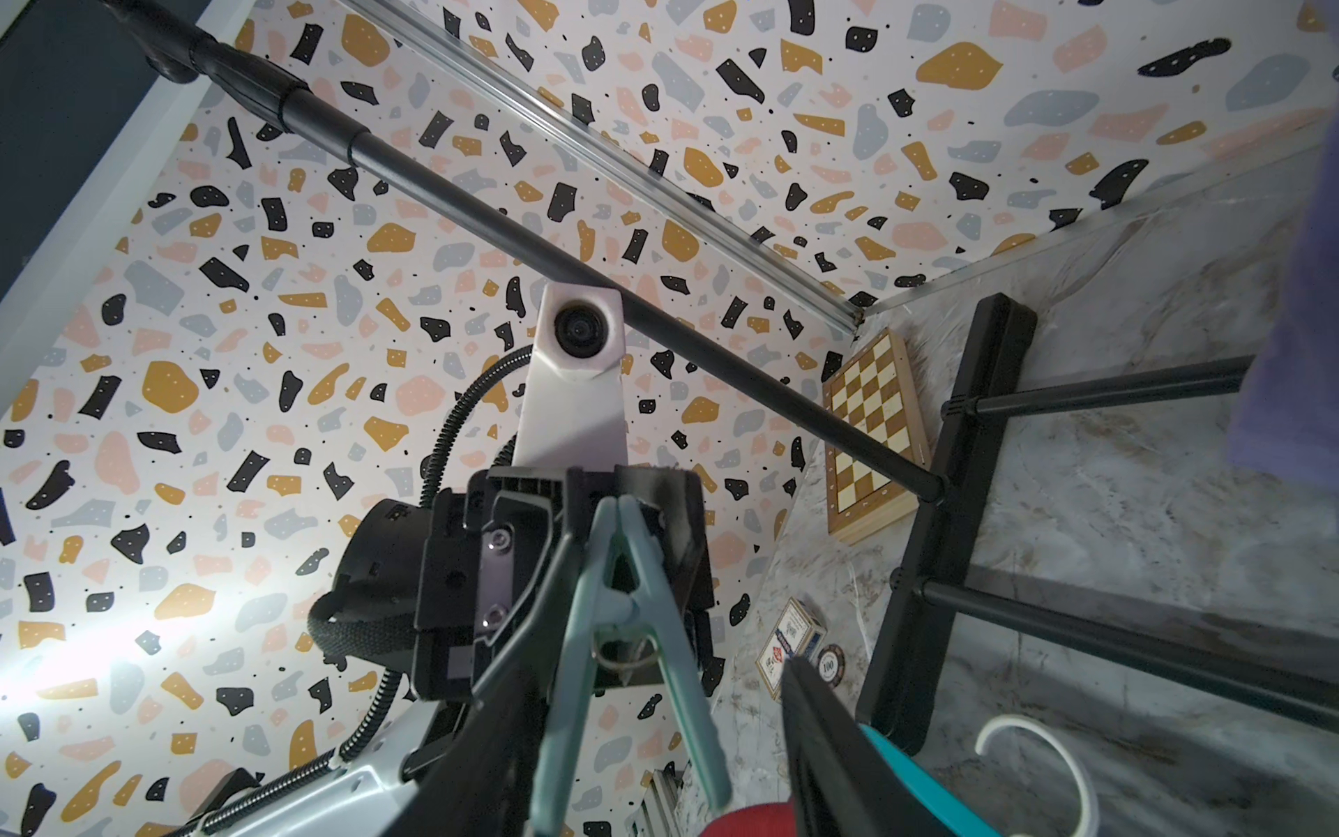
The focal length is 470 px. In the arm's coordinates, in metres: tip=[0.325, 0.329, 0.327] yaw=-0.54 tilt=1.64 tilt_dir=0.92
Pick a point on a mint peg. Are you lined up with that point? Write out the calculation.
Mint peg: at (622, 616)
Where the gripper would land if lowered vertically: (662, 683)
Gap right in the image ≈ 0.006 m, ignoring height (the point only appears left of the landing spot because of the viewpoint)
Gap up in the image ≈ 0.004 m
Image right, in the arm's axes = (cos(yaw), sin(yaw)) = (cos(-0.54), sin(-0.54)) = (0.858, -0.514)
Image up, in the arm's axes = (-sin(yaw), cos(yaw)) = (0.514, 0.858)
Move = gap right · image right + gap up · image up = 0.006 · (0.858, -0.514) + 0.004 · (0.514, 0.858) = (0.007, 0.000) m
New position = tip + move = (0.325, 0.329) + (0.007, 0.000) = (0.332, 0.329) m
Distance to move = √(0.007² + 0.000²) = 0.007 m
Lined up (within 0.02 m)? 0.007 < 0.02, so yes
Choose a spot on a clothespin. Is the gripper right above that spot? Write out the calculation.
Clothespin: at (579, 651)
Where the gripper would land if lowered vertically: (662, 683)
Gap right in the image ≈ -0.002 m
Gap up in the image ≈ -0.001 m
Image right, in the arm's axes = (cos(yaw), sin(yaw)) = (cos(-0.54), sin(-0.54)) = (0.858, -0.514)
Image up, in the arm's axes = (-sin(yaw), cos(yaw)) = (0.514, 0.858)
Move = gap right · image right + gap up · image up = -0.002 · (0.858, -0.514) + (-0.001) · (0.514, 0.858) = (-0.002, 0.000) m
New position = tip + move = (0.325, 0.329) + (-0.002, 0.000) = (0.323, 0.329) m
Distance to move = √((-0.002)² + 0.000²) = 0.002 m
Lined up (within 0.02 m)? 0.002 < 0.02, so yes
